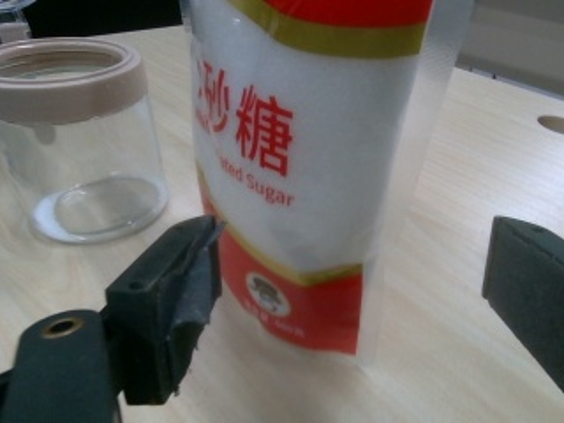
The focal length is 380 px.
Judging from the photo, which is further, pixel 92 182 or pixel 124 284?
pixel 92 182

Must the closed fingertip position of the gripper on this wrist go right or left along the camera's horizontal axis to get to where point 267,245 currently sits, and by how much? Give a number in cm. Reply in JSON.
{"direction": "left", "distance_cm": 2.4}

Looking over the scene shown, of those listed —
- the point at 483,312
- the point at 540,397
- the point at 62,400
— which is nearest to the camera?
the point at 62,400

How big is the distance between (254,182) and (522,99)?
1.424 ft

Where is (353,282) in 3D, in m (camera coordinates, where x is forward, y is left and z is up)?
(0.130, -0.025, -0.024)

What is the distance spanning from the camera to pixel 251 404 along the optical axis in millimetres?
156

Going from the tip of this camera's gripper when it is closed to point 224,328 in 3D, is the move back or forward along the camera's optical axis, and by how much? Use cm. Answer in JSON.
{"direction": "forward", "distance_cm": 7.4}

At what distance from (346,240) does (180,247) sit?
55mm

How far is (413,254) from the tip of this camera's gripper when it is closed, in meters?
0.129

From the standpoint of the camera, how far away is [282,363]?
170 mm

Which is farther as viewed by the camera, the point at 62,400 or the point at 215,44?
the point at 215,44

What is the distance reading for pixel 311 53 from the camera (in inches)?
3.57

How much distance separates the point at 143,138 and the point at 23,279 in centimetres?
9.5

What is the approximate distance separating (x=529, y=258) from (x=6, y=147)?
222 mm

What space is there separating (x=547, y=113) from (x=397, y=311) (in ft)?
1.133

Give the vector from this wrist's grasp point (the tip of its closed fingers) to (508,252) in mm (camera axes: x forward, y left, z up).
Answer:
(-27, -33, -3)

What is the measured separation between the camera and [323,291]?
132 mm

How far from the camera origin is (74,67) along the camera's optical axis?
0.743 ft

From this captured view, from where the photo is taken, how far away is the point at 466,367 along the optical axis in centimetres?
16.7

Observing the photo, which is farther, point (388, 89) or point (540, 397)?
point (540, 397)

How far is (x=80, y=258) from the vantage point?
221mm

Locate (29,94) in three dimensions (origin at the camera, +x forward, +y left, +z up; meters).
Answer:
(0.171, 0.106, 0.050)

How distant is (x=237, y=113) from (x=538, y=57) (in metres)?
1.447

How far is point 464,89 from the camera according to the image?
0.443 m

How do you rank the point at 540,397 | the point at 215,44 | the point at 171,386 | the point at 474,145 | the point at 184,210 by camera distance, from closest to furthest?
1. the point at 171,386
2. the point at 215,44
3. the point at 540,397
4. the point at 184,210
5. the point at 474,145

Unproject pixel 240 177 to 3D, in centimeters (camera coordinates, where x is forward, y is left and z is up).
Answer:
(12.5, 1.3, 1.1)

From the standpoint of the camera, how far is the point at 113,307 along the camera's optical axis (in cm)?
6.8
